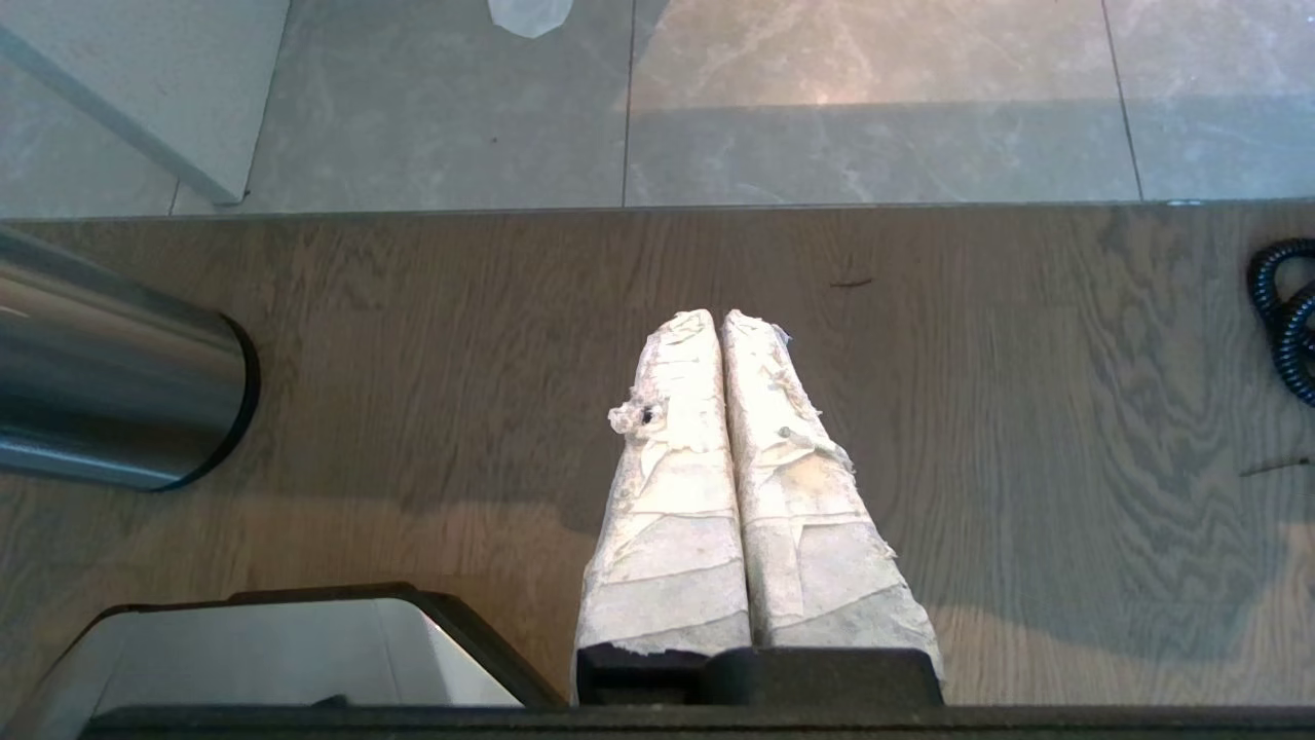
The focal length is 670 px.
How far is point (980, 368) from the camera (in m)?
0.744
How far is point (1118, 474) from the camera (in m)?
0.708
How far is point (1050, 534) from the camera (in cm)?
69.5
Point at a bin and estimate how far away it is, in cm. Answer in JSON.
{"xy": [112, 396], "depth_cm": 63.1}
